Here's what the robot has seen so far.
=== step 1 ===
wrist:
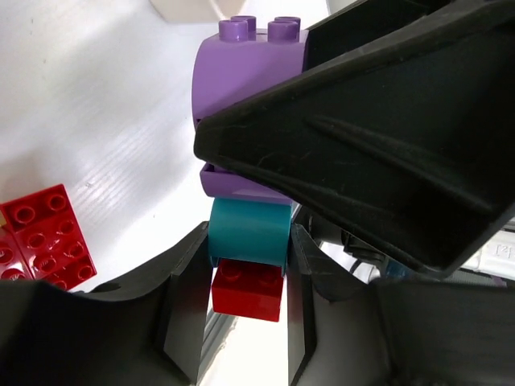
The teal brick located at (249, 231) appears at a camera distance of 5 inches.
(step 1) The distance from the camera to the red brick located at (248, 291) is 5 inches.
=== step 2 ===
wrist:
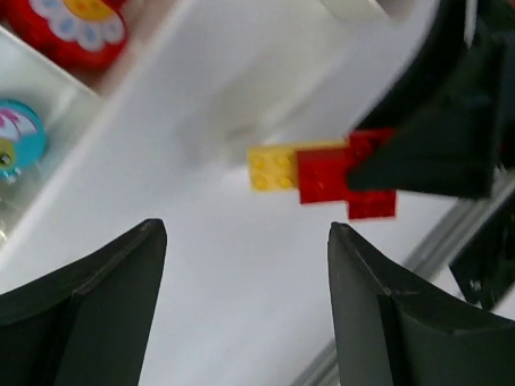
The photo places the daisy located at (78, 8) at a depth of 9 inches.
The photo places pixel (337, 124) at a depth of 15 inches.
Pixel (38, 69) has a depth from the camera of 11 inches.
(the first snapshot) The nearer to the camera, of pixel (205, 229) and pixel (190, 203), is pixel (205, 229).
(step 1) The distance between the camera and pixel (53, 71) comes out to 7 inches.
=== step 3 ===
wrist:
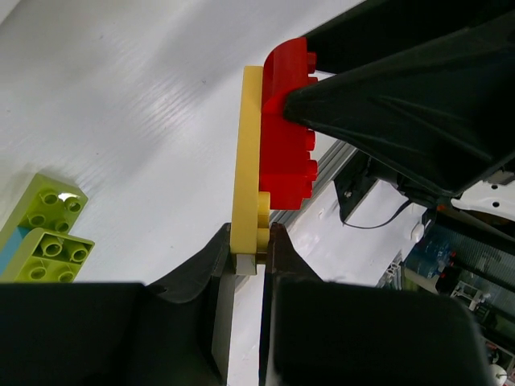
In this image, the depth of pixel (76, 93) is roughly 8 inches.
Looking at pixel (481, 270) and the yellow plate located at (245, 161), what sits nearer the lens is the yellow plate located at (245, 161).
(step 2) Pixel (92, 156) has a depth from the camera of 12 inches.
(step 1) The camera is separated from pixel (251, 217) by 5 inches.
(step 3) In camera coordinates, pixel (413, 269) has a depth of 161 inches.
